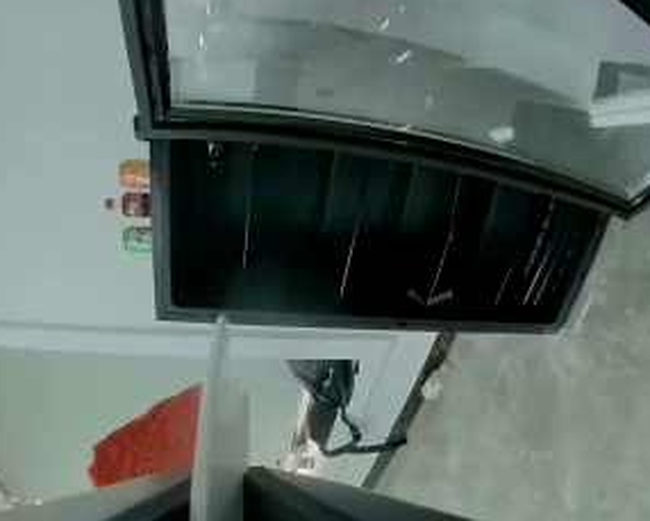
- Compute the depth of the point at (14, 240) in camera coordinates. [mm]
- 753 mm
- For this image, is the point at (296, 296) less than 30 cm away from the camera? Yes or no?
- no
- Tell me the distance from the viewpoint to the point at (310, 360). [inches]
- 52.8 in
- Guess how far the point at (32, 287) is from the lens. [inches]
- 32.9 in
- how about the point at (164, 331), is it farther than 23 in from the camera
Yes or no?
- yes
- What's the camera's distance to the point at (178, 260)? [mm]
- 623 mm
